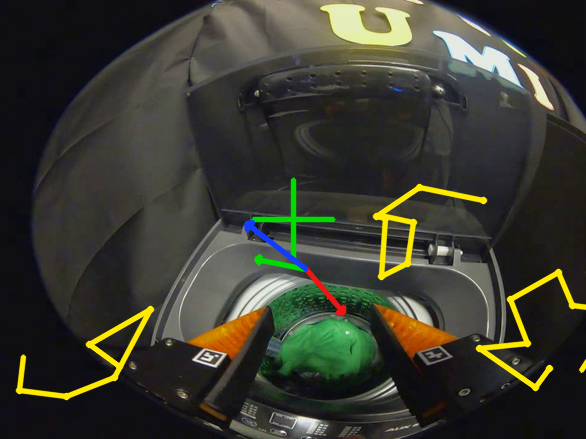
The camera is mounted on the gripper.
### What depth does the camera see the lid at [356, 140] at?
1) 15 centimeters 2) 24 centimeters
1)

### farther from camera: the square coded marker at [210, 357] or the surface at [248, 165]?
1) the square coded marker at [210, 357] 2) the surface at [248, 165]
2)

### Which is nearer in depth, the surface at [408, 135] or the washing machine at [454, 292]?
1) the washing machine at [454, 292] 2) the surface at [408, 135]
2)

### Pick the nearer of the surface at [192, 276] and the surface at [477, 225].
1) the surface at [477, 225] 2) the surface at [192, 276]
1)

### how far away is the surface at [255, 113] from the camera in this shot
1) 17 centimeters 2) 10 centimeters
1)

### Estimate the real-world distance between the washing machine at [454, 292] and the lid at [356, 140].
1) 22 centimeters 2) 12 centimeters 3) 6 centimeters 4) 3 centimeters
1)

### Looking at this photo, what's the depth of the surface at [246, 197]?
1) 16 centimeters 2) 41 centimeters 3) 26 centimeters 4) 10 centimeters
3)

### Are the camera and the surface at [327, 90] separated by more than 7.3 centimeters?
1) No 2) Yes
2)

